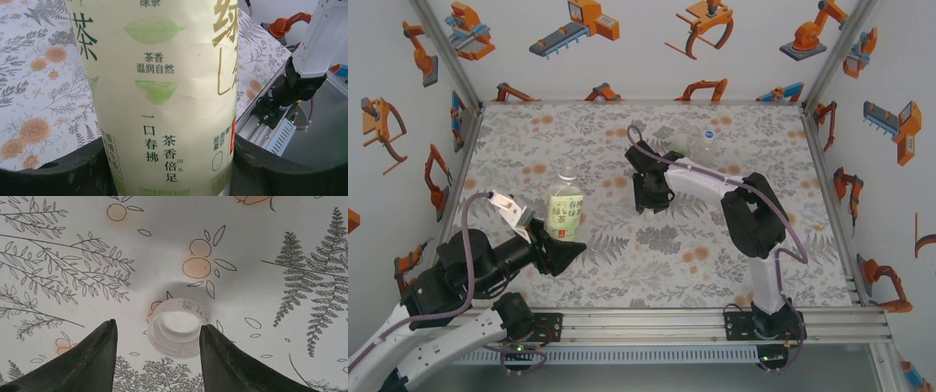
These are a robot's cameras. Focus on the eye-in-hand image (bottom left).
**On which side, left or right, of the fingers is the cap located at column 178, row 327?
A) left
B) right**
B

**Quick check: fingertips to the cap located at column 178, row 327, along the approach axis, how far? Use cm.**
1.1 centimeters.

